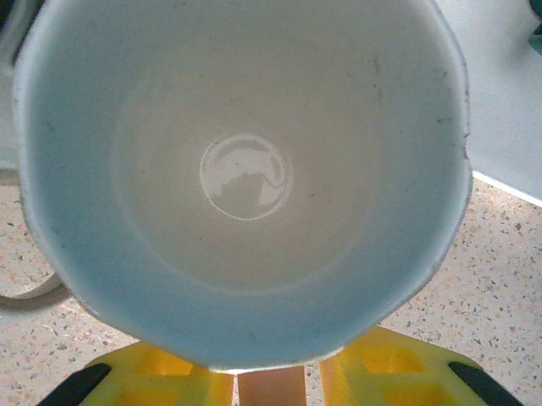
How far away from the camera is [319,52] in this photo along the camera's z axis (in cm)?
8.3

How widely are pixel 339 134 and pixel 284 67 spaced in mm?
25

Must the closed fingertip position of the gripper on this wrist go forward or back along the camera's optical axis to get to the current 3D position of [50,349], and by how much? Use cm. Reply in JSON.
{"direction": "forward", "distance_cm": 6.8}

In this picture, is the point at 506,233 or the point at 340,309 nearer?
the point at 340,309

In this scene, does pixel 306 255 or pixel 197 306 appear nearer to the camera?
pixel 197 306

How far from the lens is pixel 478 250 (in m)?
0.183

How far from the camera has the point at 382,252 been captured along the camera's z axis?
6.9 centimetres

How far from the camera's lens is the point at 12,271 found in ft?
0.521

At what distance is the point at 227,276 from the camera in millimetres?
79

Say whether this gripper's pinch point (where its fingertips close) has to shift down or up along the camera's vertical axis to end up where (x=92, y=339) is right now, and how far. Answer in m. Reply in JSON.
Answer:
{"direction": "down", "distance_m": 0.032}

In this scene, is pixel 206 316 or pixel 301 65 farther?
pixel 301 65

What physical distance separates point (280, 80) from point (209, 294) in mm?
66

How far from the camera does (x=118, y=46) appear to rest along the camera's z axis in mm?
66

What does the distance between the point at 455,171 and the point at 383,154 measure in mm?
19

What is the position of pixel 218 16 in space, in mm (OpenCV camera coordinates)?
(-12, -44, 76)

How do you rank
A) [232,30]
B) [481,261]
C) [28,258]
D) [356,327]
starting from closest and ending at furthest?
[356,327] → [232,30] → [28,258] → [481,261]

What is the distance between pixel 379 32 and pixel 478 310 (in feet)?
0.577

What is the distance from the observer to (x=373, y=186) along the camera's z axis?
0.079 metres

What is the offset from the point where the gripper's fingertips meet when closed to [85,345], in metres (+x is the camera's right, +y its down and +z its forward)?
(-0.094, 0.034, 0.070)

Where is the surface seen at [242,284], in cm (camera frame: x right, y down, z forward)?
(-0.7, 1.8, 7.6)

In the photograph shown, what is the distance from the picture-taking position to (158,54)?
3.06 inches

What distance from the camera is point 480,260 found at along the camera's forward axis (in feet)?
0.600

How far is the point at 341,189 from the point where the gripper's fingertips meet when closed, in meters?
0.043

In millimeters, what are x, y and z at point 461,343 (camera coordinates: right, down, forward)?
(105, 76, 182)

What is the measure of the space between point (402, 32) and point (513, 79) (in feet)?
0.535

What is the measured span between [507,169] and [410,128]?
0.150 metres

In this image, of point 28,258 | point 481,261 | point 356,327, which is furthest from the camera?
point 481,261
